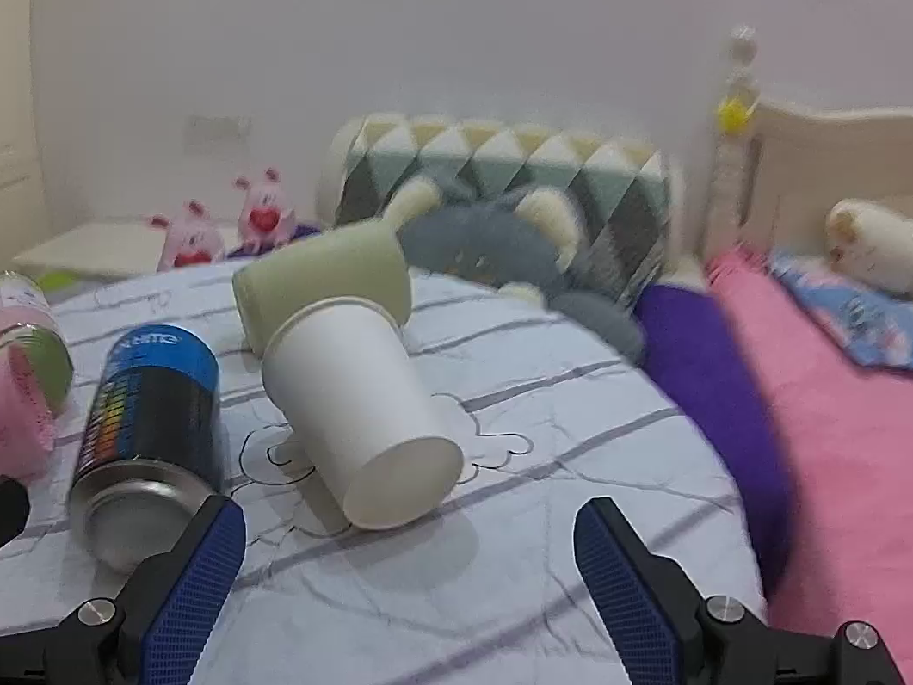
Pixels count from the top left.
**Would a ruler show the white paper cup @ (342, 378) as wider than 10 cm?**
No.

**Let me know the depth of the black can @ (151, 459). (Unit: cm) Round it.**
17 cm.

**What size is the white paper cup @ (342, 378) along its longest edge? (Unit: cm) Round it.**
10 cm.

